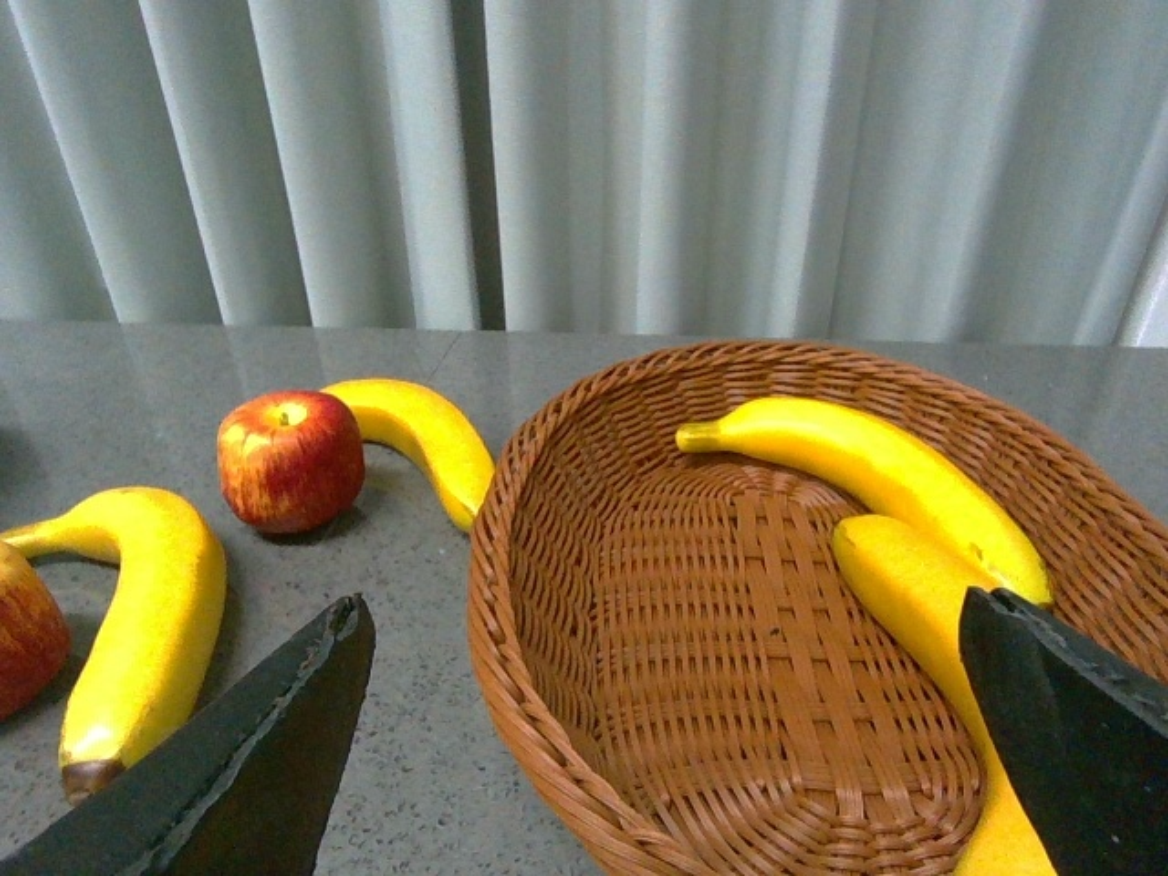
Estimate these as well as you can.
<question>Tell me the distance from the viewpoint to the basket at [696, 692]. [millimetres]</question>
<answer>~276 mm</answer>
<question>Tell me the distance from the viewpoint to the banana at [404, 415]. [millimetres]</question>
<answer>~422 mm</answer>
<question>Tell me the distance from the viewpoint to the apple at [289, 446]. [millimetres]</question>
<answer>~352 mm</answer>
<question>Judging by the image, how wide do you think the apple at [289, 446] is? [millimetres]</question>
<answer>~68 mm</answer>
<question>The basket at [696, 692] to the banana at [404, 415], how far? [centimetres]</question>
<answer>~23.5 cm</answer>
